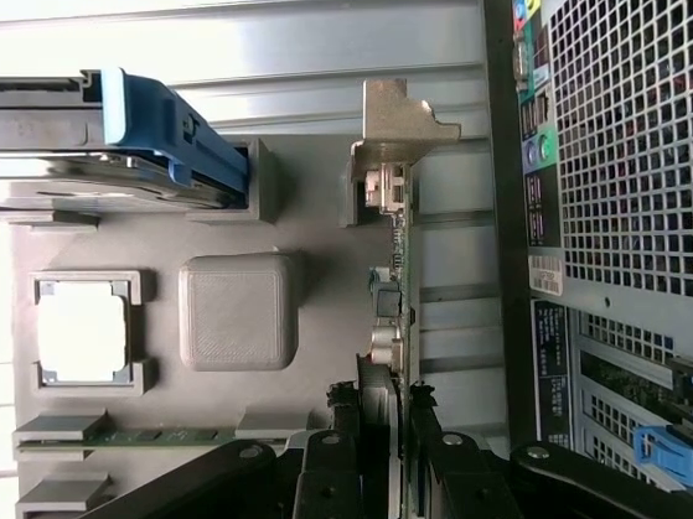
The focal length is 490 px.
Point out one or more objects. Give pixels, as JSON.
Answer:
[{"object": "gpu", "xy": [394, 268]}]

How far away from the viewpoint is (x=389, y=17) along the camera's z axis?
26.1 centimetres

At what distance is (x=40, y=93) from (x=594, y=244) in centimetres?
18.2

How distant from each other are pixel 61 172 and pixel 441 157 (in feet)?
0.633

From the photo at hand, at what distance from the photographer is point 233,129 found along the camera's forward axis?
265 millimetres

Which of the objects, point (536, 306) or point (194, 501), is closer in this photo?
point (194, 501)

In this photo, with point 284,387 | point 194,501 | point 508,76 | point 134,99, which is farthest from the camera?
point 284,387

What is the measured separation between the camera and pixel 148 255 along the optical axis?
262 millimetres

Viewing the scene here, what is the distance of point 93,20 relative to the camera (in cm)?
26.3

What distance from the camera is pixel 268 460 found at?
0.095 m

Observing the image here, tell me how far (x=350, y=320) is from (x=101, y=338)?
0.127 m

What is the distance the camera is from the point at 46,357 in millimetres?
246

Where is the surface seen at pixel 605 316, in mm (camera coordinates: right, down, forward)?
(97, 21, 180)

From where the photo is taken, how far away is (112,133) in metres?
0.101

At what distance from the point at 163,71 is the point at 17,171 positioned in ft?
0.559

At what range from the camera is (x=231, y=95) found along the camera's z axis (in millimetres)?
264

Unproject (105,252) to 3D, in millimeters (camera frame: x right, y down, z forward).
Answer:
(-128, -4, 261)
